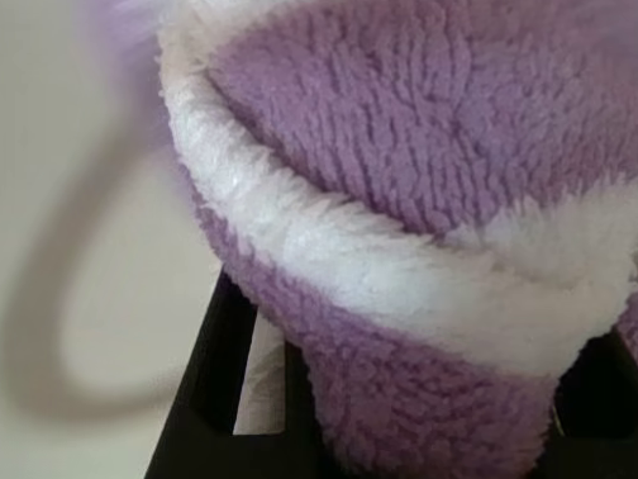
Please report the distance between the lens and the spot at pixel x=0, y=295. Give it in cm. No need to be exact. Number only.
18

distance from camera to the spot at pixel x=14, y=57? Give it in cm. No need to be exact. Number only.
17

How far is the spot at pixel x=14, y=57 located from the spot at pixel x=160, y=298? Give it in cm. No need to be exact. Number only.
6

Give the depth of the spot at pixel x=160, y=298 relative to the camera. Give it in cm. No need to be exact. Number only.
18

Camera-to-spot at pixel x=13, y=306 range? Give it in cm. No need to be exact. Number only.
18

What distance is there between the spot at pixel x=13, y=306 and the spot at pixel x=101, y=312? Give it in cm. No need to be exact. Number only.
2

How far is it from the spot at pixel x=58, y=188 over to the spot at pixel x=115, y=117? Give it in cm. No need to be exact. Number only.
2

